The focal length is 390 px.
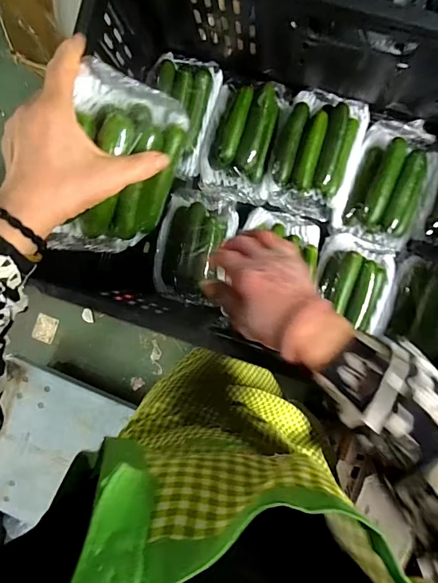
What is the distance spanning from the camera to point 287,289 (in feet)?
1.154

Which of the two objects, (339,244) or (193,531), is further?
(339,244)

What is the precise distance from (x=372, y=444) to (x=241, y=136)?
0.437 metres

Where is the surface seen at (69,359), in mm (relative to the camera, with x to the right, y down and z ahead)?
(-510, 231, 1313)

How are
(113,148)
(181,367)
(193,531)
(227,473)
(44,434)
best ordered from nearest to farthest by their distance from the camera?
(193,531), (227,473), (113,148), (181,367), (44,434)

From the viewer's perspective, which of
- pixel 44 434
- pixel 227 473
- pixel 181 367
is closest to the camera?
pixel 227 473

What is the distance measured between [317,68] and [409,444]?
52.2cm

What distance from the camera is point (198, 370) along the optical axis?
23.59 inches

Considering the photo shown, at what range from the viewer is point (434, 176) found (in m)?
0.553

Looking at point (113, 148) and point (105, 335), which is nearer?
point (113, 148)

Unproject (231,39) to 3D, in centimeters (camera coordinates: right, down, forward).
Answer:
(1.7, -33.3, 50.8)

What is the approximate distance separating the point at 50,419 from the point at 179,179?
939 millimetres

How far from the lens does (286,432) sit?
652mm

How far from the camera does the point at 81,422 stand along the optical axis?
1205 millimetres

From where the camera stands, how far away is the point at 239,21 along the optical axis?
1.536 ft

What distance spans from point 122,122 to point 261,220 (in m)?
0.303

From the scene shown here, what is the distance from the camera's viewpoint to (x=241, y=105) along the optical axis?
0.545 m

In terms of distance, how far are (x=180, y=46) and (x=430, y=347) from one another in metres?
0.562

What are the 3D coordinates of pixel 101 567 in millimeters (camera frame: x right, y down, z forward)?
(-44, 103, 143)

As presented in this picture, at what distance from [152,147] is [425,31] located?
306 mm

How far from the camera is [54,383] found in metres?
1.176

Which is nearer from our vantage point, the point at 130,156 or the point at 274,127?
the point at 130,156

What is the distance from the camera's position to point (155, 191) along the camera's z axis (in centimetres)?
37.7
